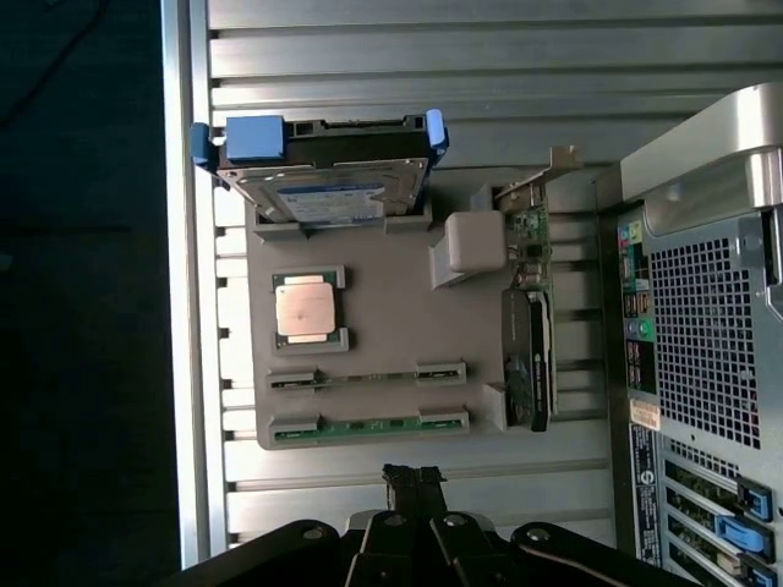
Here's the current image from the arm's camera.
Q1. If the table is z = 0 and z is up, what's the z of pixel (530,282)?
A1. about 6.7 cm

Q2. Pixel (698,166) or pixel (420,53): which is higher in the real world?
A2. pixel (698,166)

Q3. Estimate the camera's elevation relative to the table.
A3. about 38.1 cm

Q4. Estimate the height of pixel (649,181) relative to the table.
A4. about 9.0 cm

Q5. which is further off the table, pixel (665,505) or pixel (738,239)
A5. pixel (738,239)

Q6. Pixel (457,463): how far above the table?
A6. about 0.0 cm

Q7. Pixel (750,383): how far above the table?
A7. about 13.9 cm

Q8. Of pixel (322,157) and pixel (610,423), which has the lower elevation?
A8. pixel (610,423)

